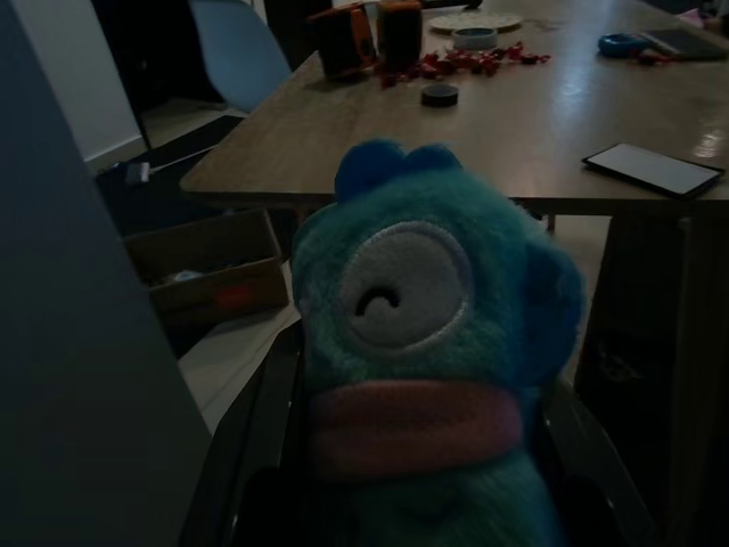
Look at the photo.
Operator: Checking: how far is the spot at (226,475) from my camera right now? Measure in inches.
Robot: Approximately 2.6 in.
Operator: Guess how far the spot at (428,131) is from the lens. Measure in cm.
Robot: Approximately 47.3 cm.
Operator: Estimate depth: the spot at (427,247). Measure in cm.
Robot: Approximately 7.7 cm.
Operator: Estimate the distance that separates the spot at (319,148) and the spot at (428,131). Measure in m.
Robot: Approximately 0.114 m.
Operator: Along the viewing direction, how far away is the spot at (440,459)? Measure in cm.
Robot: Approximately 6.9 cm.
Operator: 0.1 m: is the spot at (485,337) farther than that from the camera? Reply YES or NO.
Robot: NO.
